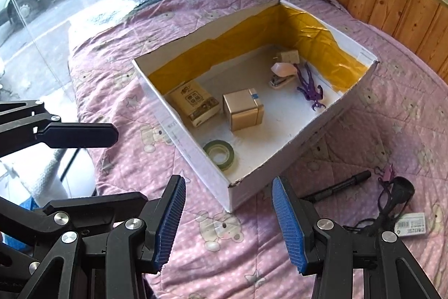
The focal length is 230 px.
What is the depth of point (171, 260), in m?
0.243
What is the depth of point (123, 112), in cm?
37.6
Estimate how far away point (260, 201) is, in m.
0.296
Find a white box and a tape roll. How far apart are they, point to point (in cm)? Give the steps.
White box: pixel (265, 149), depth ~ 34.0 cm
Tape roll: pixel (218, 151), depth ~ 33.7 cm
Gap across the image ~ 7.1 cm
Depth gap = 34.0 - 33.7 = 0.3 cm
Distance = sqrt(gap across the image**2 + depth gap**2) = sqrt(7.1**2 + 0.3**2) = 7.1 cm
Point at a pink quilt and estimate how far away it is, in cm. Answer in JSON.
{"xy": [230, 286], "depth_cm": 22.5}
